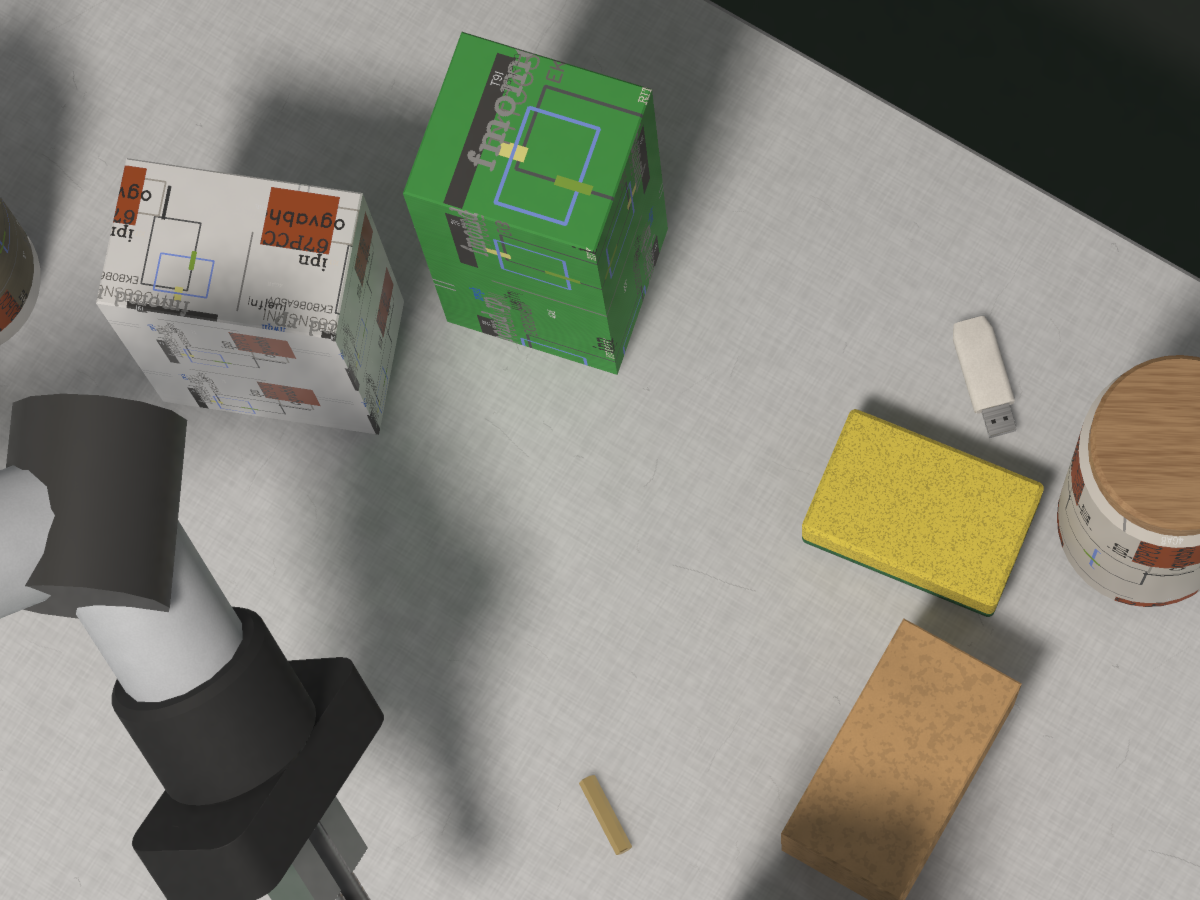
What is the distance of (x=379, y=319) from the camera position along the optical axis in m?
1.519

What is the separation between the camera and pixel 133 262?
56.09 inches

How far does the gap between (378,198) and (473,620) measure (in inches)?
7.61

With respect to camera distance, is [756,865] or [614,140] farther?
[756,865]

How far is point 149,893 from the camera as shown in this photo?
152.6 centimetres

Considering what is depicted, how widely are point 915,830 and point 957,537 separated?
13.1 centimetres

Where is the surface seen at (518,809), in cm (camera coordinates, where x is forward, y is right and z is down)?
(152.6, -3.4, 15.1)

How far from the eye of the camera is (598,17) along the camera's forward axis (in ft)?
5.270

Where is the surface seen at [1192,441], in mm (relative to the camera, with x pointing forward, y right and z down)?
(1398, 228, -3)

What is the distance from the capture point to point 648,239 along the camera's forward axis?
60.18 inches

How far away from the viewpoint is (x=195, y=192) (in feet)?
4.692

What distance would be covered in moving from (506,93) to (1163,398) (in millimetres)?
279

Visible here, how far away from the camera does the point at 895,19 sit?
2074 mm

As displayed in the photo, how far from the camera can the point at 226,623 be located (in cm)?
129.6

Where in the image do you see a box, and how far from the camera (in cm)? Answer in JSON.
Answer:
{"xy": [252, 295], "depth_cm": 141.9}

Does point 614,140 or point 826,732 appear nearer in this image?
point 614,140

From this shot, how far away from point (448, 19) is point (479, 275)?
0.582 ft

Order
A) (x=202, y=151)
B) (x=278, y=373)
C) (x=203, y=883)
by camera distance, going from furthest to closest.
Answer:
1. (x=202, y=151)
2. (x=278, y=373)
3. (x=203, y=883)
